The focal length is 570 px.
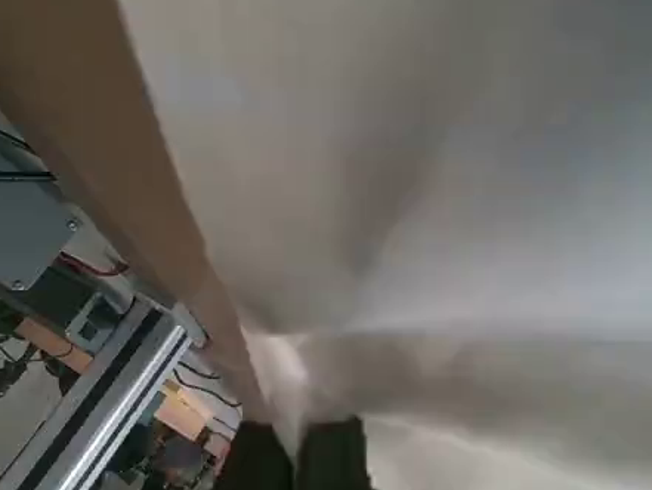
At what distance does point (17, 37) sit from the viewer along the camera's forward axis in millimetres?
173

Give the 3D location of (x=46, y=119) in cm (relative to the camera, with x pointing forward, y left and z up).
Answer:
(21.8, 10.5, 4.7)

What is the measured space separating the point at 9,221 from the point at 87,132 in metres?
0.122

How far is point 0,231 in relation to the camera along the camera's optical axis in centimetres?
29.3

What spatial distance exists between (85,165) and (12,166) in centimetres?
8.2

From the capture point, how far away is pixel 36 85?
0.195 metres

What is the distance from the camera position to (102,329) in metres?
0.521

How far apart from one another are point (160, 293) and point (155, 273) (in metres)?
0.039

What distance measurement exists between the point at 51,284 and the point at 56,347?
83.9 cm

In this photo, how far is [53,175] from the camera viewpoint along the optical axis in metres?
0.276

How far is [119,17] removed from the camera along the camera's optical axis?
0.136 meters

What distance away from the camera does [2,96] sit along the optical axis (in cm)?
22.1

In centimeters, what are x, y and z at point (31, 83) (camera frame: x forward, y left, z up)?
(19.7, 9.9, 5.4)

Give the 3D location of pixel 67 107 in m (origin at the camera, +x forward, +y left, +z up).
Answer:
(0.198, 0.088, 0.047)

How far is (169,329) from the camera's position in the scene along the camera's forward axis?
385 millimetres

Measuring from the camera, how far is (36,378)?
8.561 ft
